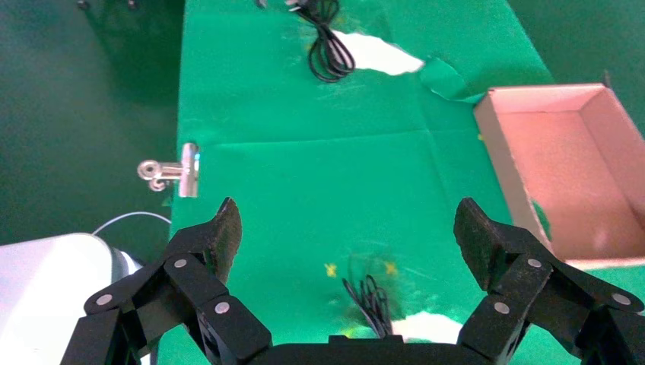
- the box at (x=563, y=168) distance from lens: 46 cm
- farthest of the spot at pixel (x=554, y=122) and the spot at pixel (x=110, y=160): The spot at pixel (x=110, y=160)
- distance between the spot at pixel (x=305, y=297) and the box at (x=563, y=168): 39 cm
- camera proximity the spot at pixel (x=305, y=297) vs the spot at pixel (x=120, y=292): The spot at pixel (x=120, y=292)
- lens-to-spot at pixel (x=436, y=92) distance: 50 cm
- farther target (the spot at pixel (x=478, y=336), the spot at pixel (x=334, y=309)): The spot at pixel (x=334, y=309)
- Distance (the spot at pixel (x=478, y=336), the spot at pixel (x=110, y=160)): 134 cm
